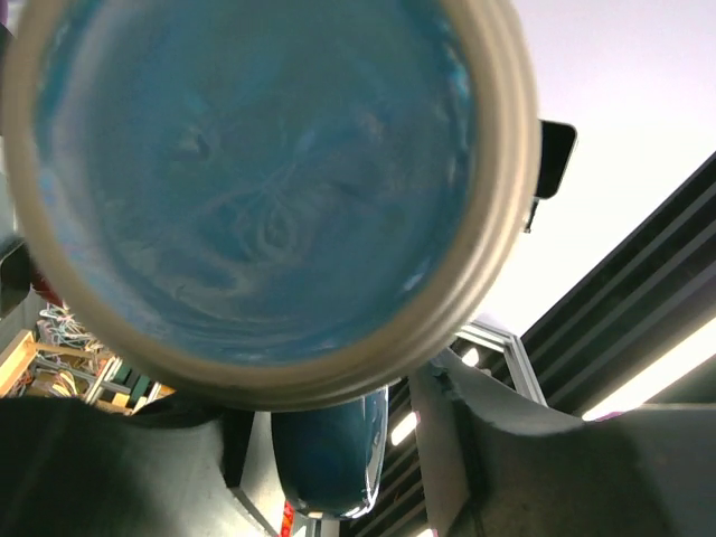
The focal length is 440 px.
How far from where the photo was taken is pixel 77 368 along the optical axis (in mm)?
3395

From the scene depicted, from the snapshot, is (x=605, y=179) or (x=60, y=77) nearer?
(x=60, y=77)

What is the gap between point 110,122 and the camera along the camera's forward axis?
6.8 centimetres

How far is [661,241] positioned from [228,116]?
90.04 inches

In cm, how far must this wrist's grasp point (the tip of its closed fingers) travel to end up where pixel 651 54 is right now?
63.8

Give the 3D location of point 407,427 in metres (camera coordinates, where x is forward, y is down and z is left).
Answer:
(3.422, 1.221, -0.379)

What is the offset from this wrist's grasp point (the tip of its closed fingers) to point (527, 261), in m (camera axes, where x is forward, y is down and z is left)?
(0.631, -0.040, -0.303)

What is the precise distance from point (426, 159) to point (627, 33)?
2.140 ft

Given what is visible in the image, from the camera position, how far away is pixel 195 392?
0.073 m

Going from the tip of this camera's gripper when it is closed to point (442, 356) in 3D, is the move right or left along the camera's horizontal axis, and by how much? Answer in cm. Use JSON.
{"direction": "right", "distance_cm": 2.2}

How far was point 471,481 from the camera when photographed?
0.070m

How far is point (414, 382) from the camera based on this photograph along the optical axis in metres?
0.128

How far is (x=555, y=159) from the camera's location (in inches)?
9.18

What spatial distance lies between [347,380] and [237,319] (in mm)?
21

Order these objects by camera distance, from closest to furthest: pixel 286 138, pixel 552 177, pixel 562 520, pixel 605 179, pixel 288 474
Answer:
pixel 562 520
pixel 286 138
pixel 288 474
pixel 552 177
pixel 605 179

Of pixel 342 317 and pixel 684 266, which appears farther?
pixel 684 266

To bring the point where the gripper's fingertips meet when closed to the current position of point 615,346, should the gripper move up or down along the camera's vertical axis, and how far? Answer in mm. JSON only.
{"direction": "down", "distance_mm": 317}

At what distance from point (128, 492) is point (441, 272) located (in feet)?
0.159

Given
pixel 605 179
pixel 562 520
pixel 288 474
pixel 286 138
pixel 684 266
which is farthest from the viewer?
pixel 684 266

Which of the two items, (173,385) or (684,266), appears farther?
(684,266)

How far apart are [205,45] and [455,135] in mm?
40

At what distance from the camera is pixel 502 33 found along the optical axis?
66mm

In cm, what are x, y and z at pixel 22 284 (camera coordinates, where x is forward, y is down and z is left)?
(76.3, 2.1, 59.6)

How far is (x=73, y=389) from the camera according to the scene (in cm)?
326.3

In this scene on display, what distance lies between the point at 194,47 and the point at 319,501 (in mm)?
92

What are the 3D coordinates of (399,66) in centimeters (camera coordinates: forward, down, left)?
(6.5, -3.1, -0.6)

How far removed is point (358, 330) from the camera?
7.0 cm
